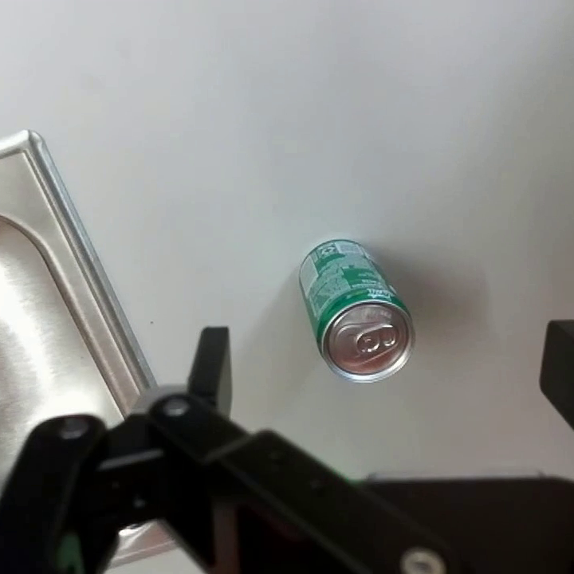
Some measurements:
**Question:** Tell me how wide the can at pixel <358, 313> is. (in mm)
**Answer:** around 52 mm

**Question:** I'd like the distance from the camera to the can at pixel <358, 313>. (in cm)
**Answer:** around 33.0 cm

